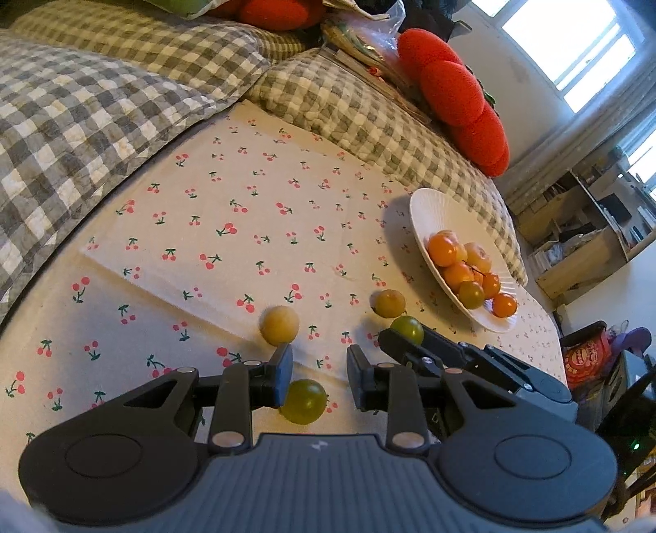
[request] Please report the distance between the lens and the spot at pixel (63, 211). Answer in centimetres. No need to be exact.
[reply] 15cm
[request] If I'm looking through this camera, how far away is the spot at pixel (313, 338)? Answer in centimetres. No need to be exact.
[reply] 23cm
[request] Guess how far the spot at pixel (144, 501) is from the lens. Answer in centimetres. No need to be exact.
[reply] 4cm
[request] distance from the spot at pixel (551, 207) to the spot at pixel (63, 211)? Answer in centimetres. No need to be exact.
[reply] 272cm
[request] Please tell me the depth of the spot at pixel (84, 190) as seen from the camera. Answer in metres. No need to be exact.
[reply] 0.16m
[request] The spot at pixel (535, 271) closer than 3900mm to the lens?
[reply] yes
